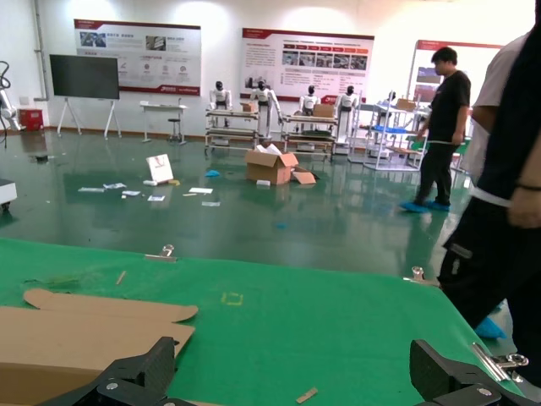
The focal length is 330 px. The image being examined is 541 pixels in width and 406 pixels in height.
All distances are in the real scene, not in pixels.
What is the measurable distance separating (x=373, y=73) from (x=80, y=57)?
554.0 centimetres

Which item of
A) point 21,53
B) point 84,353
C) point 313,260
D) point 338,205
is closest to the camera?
point 84,353

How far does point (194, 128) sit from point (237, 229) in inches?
169.78

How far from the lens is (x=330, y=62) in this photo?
6.255m

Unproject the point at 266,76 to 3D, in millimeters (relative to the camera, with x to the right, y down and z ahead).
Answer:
(-109, -2485, 6389)

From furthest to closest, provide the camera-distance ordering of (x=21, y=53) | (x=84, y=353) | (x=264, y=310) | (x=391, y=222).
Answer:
(x=21, y=53), (x=391, y=222), (x=264, y=310), (x=84, y=353)

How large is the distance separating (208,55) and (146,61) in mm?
1210

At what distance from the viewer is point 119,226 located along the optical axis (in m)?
2.787

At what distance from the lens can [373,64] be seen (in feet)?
20.418

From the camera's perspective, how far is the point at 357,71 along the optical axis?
6280 mm

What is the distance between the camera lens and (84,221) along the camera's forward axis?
9.263ft

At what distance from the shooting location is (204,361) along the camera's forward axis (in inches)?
18.71

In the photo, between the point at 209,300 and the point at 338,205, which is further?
the point at 338,205

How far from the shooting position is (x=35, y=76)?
20.917ft

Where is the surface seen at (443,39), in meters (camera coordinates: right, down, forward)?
(3.111, -3.015, 5.958)

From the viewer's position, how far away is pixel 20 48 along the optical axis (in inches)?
238.95

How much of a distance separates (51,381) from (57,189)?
385.6cm

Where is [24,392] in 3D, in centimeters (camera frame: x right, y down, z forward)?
(-29.3, 22.0, 38.7)

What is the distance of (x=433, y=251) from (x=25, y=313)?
2856 mm

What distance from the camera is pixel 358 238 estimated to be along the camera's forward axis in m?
2.917

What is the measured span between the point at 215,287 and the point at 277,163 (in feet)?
12.146

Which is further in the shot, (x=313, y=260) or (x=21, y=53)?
(x=21, y=53)

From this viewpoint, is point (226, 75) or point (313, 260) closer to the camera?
point (313, 260)
